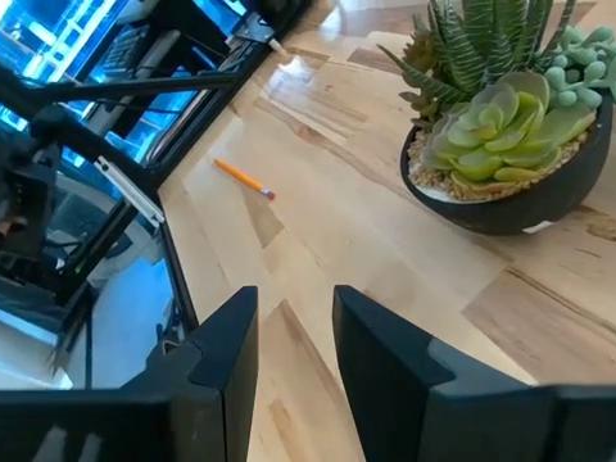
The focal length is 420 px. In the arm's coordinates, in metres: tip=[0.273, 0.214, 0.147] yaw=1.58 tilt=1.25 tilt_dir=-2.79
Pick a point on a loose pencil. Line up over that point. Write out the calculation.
Loose pencil: pixel (243, 179)
Where the gripper would land: (527, 436)
Gap right in the image ≈ -0.192 m
Gap up in the image ≈ 0.336 m
Image right, in the arm's axes = (cos(yaw), sin(yaw)) = (cos(1.58), sin(1.58)) = (-0.009, 1.000)
Image up, in the arm's axes = (-sin(yaw), cos(yaw)) = (-1.000, -0.009)
Move = gap right · image right + gap up · image up = -0.192 · (-0.009, 1.000) + 0.336 · (-1.000, -0.009) = (-0.334, -0.195) m
New position = tip + move = (0.273, 0.214) + (-0.334, -0.195) = (-0.061, 0.019) m
Distance to move = √((-0.334)² + (-0.195)²) = 0.387 m
Lined up before moving (within 0.02 m)? 0.387 ≥ 0.02, so no
